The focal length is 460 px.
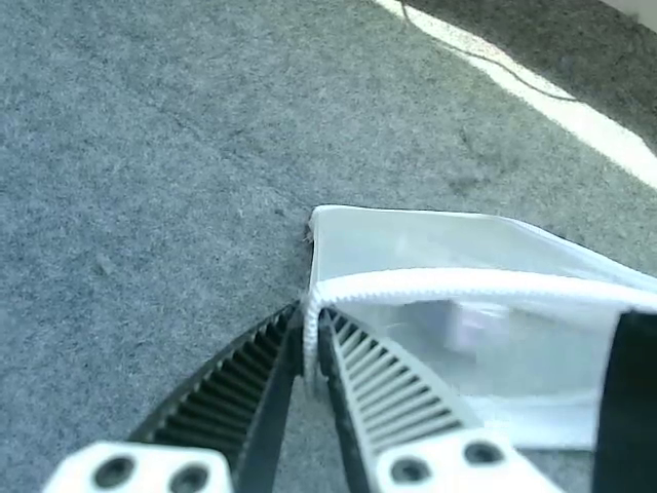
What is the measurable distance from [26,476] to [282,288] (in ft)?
0.572

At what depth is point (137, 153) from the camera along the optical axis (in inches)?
12.16

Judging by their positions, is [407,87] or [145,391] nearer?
[145,391]

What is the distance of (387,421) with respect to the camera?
0.291ft

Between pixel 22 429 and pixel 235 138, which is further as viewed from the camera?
pixel 235 138

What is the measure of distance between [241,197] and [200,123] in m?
0.061

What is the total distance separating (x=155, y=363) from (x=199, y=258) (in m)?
0.067

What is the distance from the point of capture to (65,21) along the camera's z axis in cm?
33.1

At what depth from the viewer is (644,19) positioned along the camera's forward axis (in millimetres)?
371

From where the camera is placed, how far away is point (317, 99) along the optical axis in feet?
1.081

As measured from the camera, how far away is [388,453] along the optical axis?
0.077 m

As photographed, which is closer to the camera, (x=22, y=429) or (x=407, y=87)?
(x=22, y=429)

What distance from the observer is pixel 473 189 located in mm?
321

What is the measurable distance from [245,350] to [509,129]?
0.289 metres

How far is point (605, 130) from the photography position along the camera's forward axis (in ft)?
1.120

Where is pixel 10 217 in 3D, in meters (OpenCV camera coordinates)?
(-0.200, -0.017, 0.291)

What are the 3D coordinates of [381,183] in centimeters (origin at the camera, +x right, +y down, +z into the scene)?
(3.6, -4.2, 31.6)

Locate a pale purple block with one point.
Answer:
[474,326]
